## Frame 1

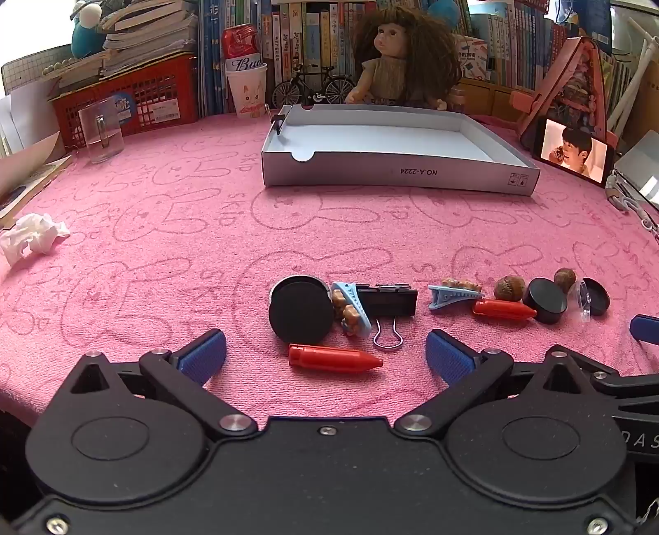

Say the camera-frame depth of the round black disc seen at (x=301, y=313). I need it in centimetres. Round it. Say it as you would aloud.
Fifteen centimetres
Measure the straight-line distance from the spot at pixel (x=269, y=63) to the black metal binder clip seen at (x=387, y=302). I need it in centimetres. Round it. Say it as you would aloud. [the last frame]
Fifty-eight centimetres
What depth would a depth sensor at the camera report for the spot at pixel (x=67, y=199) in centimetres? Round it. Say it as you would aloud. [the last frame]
Thirty centimetres
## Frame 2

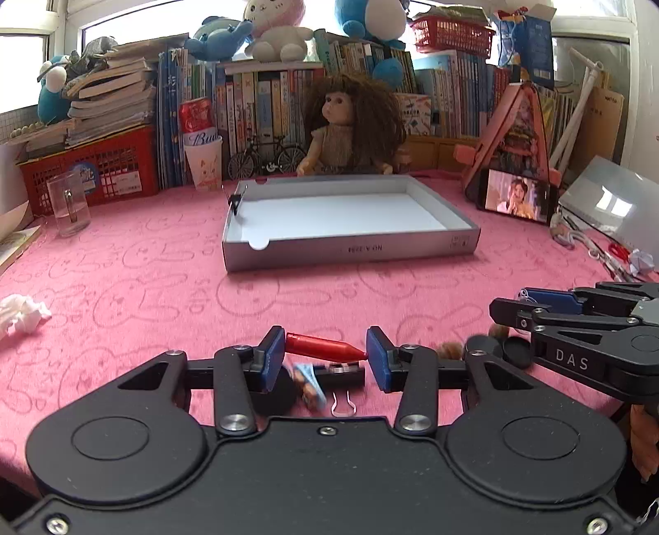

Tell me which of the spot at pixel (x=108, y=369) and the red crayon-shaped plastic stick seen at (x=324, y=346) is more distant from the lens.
The spot at pixel (x=108, y=369)
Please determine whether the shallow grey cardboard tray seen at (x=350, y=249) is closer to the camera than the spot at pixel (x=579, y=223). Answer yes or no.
Yes
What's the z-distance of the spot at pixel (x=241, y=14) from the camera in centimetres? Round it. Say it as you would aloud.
Fifty-seven centimetres
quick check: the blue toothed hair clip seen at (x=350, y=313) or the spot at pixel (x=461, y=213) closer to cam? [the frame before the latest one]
The blue toothed hair clip seen at (x=350, y=313)
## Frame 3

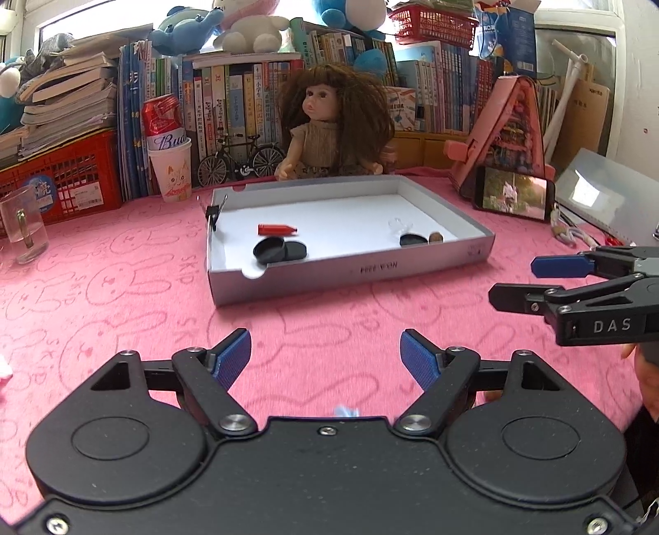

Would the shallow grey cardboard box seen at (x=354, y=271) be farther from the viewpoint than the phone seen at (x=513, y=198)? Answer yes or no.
No
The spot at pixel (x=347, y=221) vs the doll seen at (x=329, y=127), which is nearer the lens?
The spot at pixel (x=347, y=221)
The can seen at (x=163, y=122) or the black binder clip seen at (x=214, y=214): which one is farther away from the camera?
The can
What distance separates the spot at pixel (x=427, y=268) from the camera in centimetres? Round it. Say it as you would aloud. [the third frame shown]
Thirty centimetres
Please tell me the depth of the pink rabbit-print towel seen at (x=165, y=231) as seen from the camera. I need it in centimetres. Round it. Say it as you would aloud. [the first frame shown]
Twenty-four centimetres
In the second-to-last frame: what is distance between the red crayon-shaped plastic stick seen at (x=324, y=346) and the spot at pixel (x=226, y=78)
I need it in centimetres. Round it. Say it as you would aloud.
Sixty-one centimetres
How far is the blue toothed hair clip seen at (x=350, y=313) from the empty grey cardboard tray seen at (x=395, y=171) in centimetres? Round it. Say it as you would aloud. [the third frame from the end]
Eighteen centimetres
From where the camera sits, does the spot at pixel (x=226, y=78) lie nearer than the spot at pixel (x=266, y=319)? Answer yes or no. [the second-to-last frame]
No
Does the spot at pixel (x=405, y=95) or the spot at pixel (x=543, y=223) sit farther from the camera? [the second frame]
The spot at pixel (x=405, y=95)
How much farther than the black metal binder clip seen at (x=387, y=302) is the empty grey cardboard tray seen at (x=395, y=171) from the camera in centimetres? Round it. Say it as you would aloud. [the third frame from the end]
Eleven centimetres
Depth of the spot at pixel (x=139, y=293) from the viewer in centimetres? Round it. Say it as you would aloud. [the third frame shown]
Twenty-six centimetres
